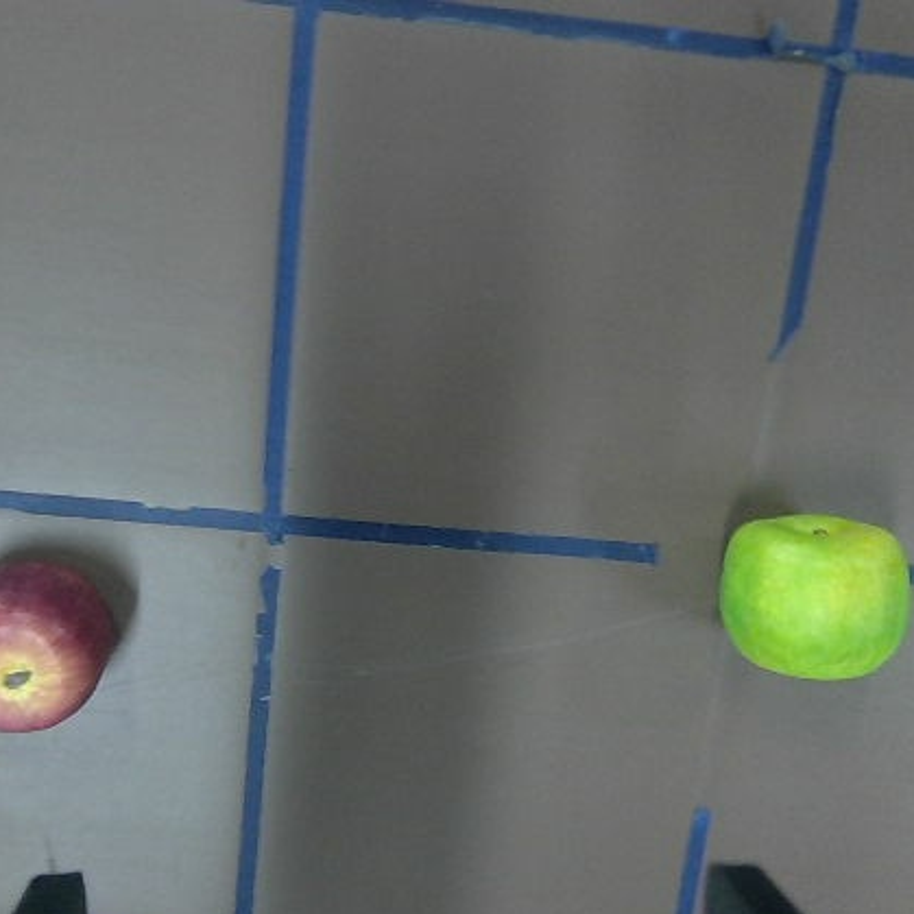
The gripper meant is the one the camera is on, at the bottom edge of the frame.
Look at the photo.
20 in forward along the gripper axis — would that still leave it short of the green apple seen at <816, 587>? (yes/no)
No.
How much approach distance remains between the fingertips and the red apple seen at <31, 631>? Use inches.
About 11 in.
Is the tool tip left of the green apple seen at <816, 587>? (yes/no)
Yes.
Give me the side offset to the red apple seen at <31, 631>, measured from the fingertips. Use inches.
5 in left.
